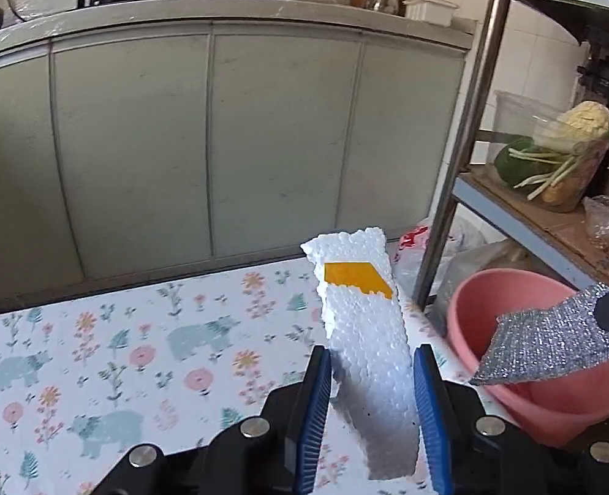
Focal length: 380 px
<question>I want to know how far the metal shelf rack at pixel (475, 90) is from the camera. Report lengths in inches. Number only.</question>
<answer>21.7</answer>
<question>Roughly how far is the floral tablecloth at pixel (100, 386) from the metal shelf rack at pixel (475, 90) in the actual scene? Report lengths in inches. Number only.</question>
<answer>25.8</answer>
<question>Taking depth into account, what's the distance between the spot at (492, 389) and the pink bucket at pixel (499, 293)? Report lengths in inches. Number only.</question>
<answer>7.0</answer>
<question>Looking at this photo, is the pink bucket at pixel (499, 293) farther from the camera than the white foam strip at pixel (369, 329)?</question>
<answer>Yep</answer>
